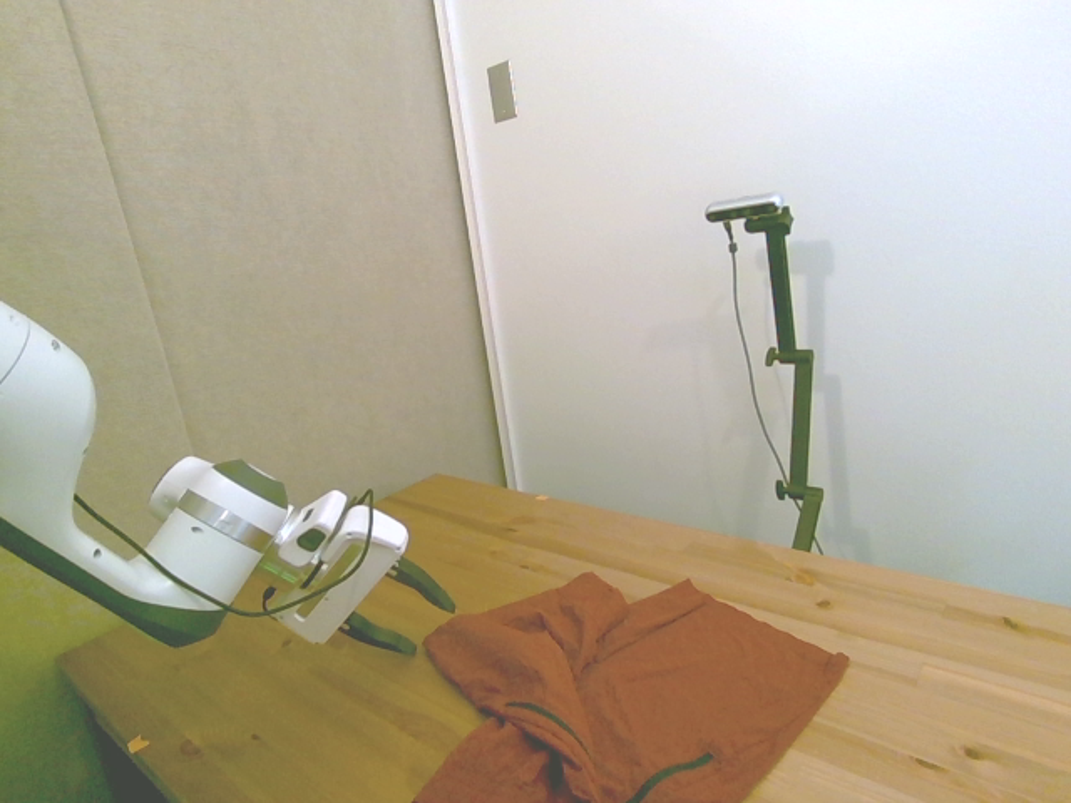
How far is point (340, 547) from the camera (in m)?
0.741
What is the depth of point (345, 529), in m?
0.721
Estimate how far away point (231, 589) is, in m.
0.634
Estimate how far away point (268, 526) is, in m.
0.652
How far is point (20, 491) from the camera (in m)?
0.478
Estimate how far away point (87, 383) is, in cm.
50.1
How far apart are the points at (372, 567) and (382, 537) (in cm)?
4.8
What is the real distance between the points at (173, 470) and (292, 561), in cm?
15.6
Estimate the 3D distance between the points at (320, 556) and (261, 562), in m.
0.061
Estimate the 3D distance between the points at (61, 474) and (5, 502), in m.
0.037
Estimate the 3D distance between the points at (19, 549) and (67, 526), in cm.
3.3
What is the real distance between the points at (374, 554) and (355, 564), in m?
0.027
